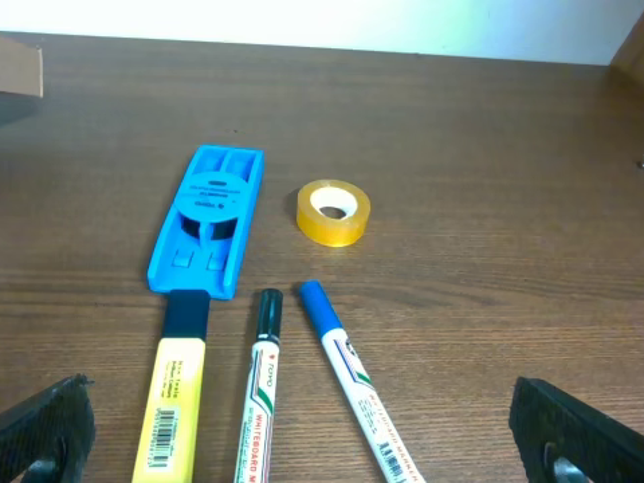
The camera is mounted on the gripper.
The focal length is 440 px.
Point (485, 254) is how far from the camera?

about 13.1 in

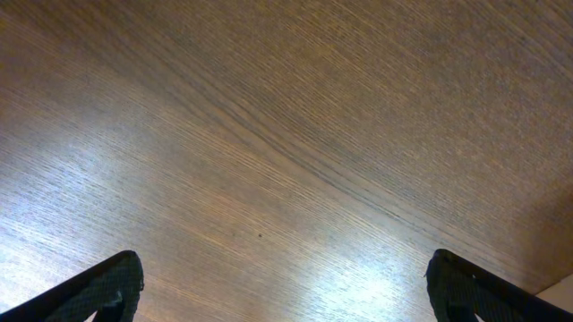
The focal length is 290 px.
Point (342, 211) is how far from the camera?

about 10.2 in

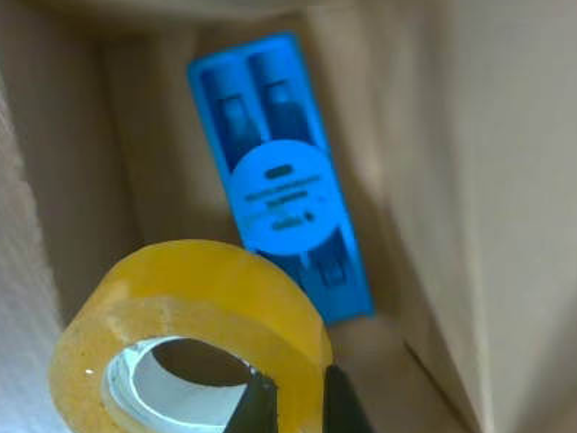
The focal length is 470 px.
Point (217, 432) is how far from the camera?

about 4.3 in

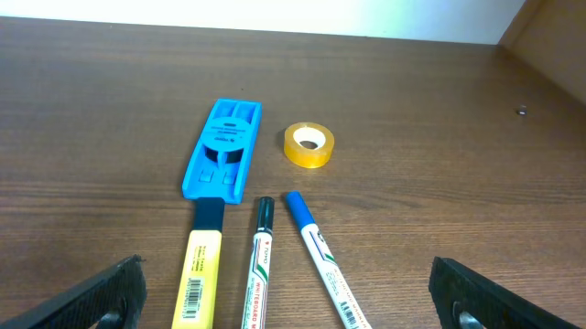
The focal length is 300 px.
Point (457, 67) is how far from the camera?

about 21.2 in

